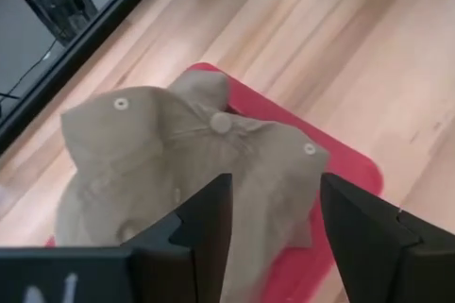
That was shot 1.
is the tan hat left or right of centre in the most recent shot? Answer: left
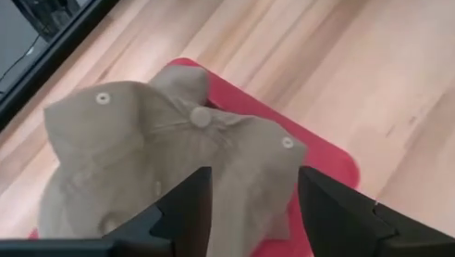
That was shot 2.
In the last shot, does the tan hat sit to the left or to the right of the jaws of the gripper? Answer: left
